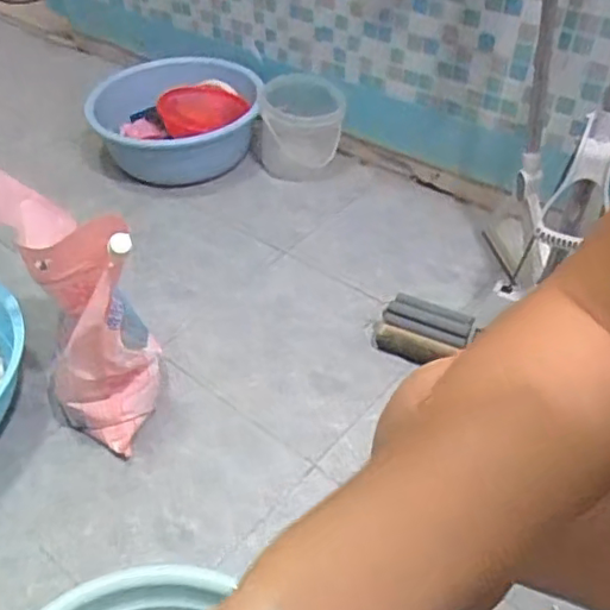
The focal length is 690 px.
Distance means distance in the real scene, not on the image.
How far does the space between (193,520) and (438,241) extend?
65.0 cm

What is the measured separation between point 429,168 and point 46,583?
0.936 meters

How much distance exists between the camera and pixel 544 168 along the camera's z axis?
1018 millimetres

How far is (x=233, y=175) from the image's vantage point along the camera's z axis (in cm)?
137.2

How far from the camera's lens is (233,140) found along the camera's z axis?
1.310 meters

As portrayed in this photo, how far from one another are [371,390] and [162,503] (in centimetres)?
32.7

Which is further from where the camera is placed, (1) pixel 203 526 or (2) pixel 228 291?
(2) pixel 228 291

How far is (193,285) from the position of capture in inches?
44.60

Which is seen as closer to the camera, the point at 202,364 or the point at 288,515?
the point at 288,515

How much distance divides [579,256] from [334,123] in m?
1.060

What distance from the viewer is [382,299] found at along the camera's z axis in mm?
1122

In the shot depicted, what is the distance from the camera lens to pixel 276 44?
1393mm

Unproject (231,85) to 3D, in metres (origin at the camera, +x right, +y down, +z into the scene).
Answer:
(-0.159, -0.469, 1.484)

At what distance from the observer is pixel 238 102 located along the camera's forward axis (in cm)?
149.3

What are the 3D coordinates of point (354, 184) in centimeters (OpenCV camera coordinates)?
(9.3, -23.0, 135.2)

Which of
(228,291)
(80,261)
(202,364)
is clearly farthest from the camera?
(228,291)

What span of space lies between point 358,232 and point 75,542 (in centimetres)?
71.7

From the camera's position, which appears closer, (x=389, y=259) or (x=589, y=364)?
(x=589, y=364)

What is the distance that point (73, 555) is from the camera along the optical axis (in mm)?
788

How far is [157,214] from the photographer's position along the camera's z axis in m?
1.304

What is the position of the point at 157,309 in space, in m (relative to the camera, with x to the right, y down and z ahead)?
(-0.229, 0.008, 1.062)

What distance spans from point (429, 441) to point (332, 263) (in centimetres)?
93.0

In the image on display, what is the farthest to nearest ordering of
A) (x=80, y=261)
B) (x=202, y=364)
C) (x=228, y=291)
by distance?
(x=228, y=291)
(x=202, y=364)
(x=80, y=261)
